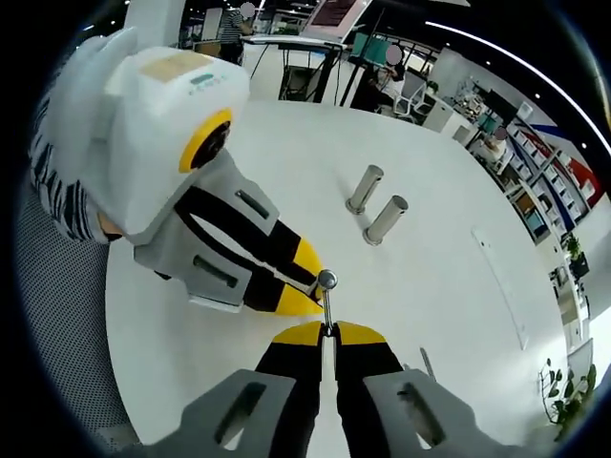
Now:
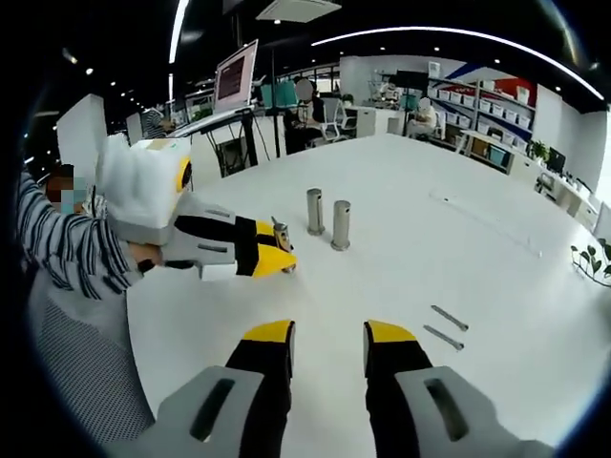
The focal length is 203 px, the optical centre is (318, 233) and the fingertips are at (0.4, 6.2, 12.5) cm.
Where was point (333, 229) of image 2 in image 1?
[375, 219]
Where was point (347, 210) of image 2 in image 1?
[402, 212]
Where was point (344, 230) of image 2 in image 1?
[385, 226]
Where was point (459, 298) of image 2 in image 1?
[444, 350]
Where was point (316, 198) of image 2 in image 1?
[374, 179]
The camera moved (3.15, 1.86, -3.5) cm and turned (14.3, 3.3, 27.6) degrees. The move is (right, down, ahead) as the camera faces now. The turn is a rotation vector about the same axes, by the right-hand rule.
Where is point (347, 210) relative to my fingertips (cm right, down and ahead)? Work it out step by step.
Same point in image 1: (402, 212)
Lens distortion: too large to triangulate
Depth ~ 23.6 cm
Right of the camera = (x - centre x) * depth / focal length = (347 - 318) * 23.6 / 203 = 3.4 cm
Down from the camera = (y - centre y) * depth / focal length = (210 - 233) * 23.6 / 203 = -2.7 cm
From the fingertips = (right, down, depth) - fingertips = (3.4, -2.7, 23.6) - (0.4, 6.2, 12.5) = (3.0, -8.9, 11.1) cm
Would the fingertips close on that exact spot? no
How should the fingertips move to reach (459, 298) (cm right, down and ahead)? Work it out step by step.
Same point in image 1: (444, 350)
Lens distortion: too large to triangulate
Depth ~ 18.9 cm
Right of the camera ~ 16.8 cm
Down from the camera ~ 7.7 cm
From the fingertips = (right, down, depth) - fingertips = (16.8, 7.7, 18.9) - (0.4, 6.2, 12.5) = (16.4, 1.5, 6.4) cm
Would the fingertips close on that exact spot? no
